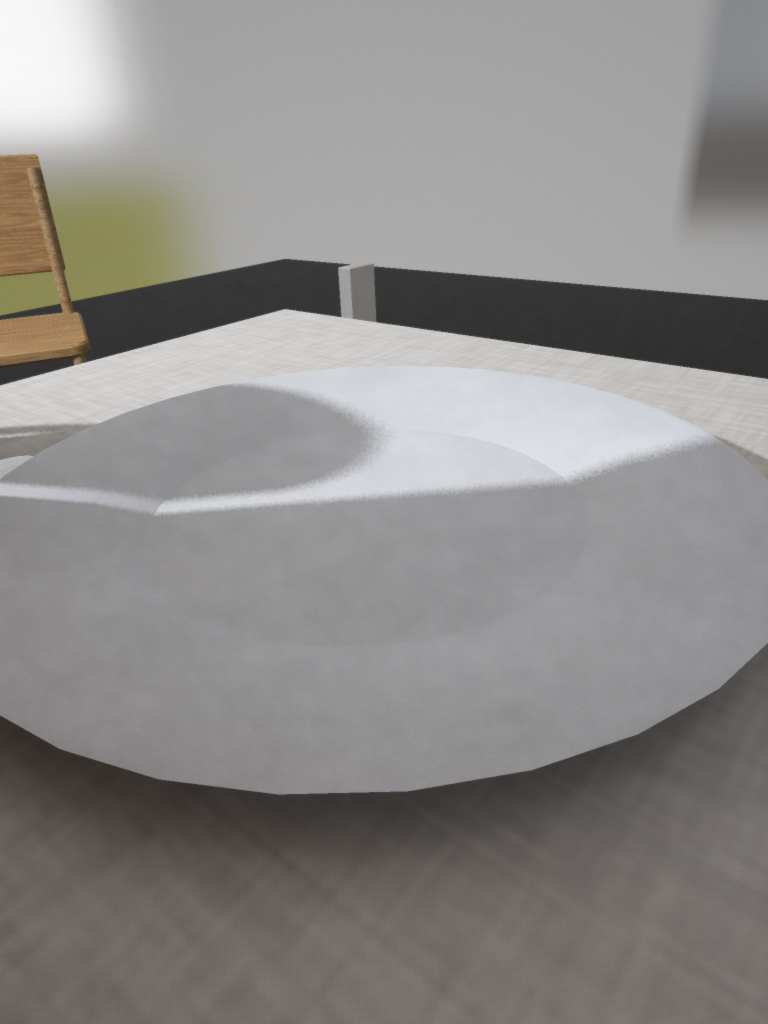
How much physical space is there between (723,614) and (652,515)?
0.056 metres

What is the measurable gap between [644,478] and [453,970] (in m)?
0.167

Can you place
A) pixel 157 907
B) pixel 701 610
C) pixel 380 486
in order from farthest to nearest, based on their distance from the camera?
pixel 380 486 → pixel 701 610 → pixel 157 907

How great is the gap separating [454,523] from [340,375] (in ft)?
0.447

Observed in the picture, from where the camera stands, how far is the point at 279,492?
24.6cm

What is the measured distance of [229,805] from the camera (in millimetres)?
135

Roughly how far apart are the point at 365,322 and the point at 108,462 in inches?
10.87

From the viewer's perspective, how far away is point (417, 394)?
31.3cm

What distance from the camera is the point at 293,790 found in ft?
0.386

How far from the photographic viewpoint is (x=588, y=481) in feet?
0.788

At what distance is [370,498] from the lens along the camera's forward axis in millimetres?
239

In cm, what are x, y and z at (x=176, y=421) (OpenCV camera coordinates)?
(-8.7, -3.8, 29.0)

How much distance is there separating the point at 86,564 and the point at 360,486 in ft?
0.310

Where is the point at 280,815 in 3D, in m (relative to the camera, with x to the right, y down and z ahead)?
(-0.020, 0.058, 0.132)

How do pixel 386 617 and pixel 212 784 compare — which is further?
pixel 386 617

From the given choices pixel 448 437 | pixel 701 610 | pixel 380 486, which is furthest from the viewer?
pixel 448 437

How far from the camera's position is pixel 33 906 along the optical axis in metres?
0.118

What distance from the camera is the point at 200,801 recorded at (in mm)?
136

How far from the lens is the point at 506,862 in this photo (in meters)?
0.122

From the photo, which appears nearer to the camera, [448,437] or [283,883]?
[283,883]

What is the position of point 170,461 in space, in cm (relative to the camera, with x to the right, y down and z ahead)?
(-8.2, -1.9, 26.5)

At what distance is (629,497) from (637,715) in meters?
0.108
